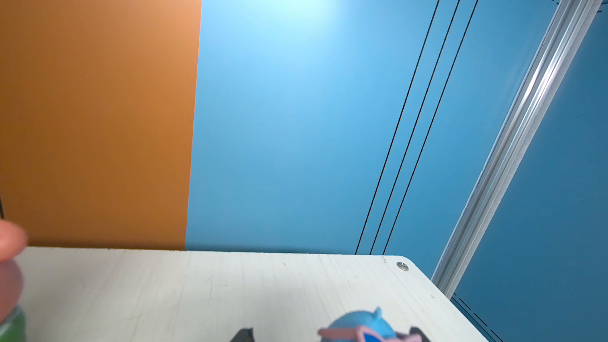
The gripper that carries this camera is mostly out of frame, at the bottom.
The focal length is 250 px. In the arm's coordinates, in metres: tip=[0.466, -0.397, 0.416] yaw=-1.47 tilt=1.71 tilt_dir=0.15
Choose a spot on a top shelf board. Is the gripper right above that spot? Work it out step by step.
Top shelf board: pixel (177, 297)
Spot straight below the gripper: below the image
Error right in the image ≈ -0.086 m
Error up in the image ≈ 0.055 m
Image right, in the arm's axes = (cos(yaw), sin(yaw)) = (cos(-1.47), sin(-1.47)) = (0.101, -0.995)
Image up, in the arm's axes = (-sin(yaw), cos(yaw)) = (0.995, 0.101)
Move = error right × image right + error up × image up = -0.086 × (0.101, -0.995) + 0.055 × (0.995, 0.101) = (0.046, 0.091) m
New position = tip + move = (0.466, -0.397) + (0.046, 0.091) = (0.512, -0.306) m
Distance to move = √(0.046² + 0.091²) = 0.102 m
Lined up (within 0.02 m)? 0.102 ≥ 0.02, so no
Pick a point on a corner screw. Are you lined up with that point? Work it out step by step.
Corner screw: pixel (402, 267)
Spot straight below the gripper: below the image
Error right in the image ≈ 0.091 m
Error up in the image ≈ 0.152 m
Image right, in the arm's axes = (cos(yaw), sin(yaw)) = (cos(-1.47), sin(-1.47)) = (0.101, -0.995)
Image up, in the arm's axes = (-sin(yaw), cos(yaw)) = (0.995, 0.101)
Move = error right × image right + error up × image up = 0.091 × (0.101, -0.995) + 0.152 × (0.995, 0.101) = (0.160, -0.075) m
New position = tip + move = (0.466, -0.397) + (0.160, -0.075) = (0.626, -0.472) m
Distance to move = √(0.160² + (-0.075)²) = 0.177 m
Lined up (within 0.02 m)? 0.177 ≥ 0.02, so no
